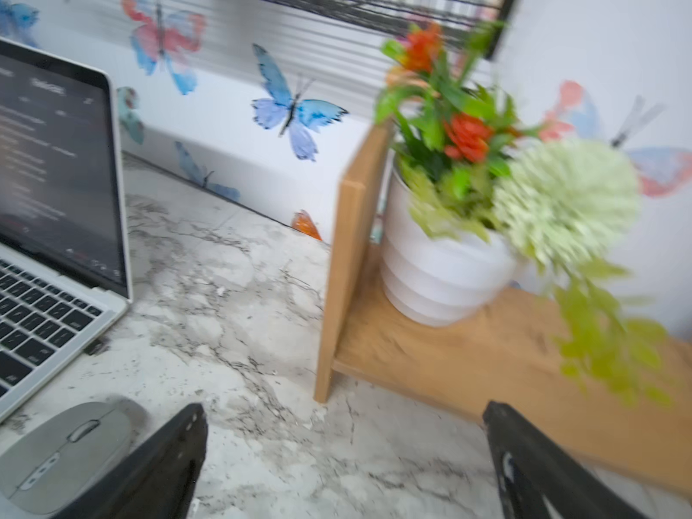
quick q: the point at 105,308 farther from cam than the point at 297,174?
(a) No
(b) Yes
(a)
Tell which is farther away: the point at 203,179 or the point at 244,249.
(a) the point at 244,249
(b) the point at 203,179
(b)
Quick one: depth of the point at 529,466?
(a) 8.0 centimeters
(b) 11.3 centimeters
(a)
